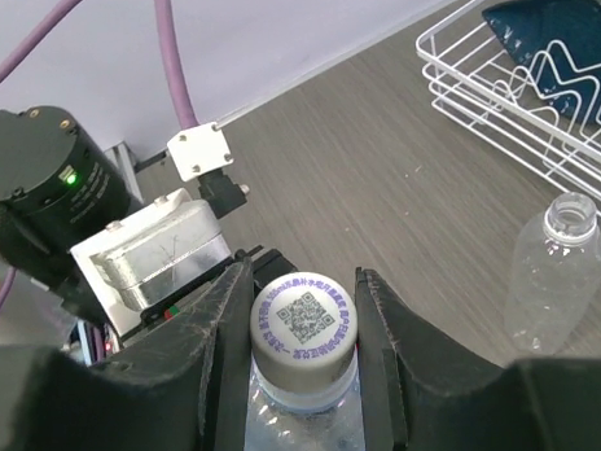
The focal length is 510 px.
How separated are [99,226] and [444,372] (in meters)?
0.217

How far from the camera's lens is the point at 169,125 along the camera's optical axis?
80.9 cm

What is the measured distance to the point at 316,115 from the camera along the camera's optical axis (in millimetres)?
719

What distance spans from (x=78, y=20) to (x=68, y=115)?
484 mm

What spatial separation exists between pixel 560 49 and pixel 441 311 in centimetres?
32.1

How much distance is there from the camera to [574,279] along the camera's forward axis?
0.346 m

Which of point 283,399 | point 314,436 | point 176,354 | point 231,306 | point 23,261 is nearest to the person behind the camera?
point 176,354

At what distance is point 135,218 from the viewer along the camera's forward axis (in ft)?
0.622

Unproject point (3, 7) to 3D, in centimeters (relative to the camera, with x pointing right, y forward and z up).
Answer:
(-35.0, 59.8, 25.7)

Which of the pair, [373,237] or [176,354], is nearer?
[176,354]

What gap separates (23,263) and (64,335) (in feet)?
1.277

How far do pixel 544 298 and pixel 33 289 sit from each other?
62.9 cm

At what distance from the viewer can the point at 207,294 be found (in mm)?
119

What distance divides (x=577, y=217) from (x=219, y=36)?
0.578m

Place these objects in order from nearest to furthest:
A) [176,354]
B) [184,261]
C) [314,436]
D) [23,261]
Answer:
[176,354] → [314,436] → [184,261] → [23,261]

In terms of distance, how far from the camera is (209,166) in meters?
0.201

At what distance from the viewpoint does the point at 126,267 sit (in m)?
0.174

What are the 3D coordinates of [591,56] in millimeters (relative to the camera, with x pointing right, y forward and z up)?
(311, 525, 181)

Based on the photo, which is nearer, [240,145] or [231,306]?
[231,306]

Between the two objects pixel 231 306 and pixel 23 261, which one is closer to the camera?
pixel 231 306

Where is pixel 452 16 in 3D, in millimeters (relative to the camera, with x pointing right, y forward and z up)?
(175, 572, 241)

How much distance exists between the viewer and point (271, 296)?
133 mm

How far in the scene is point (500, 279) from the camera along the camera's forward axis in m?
0.519
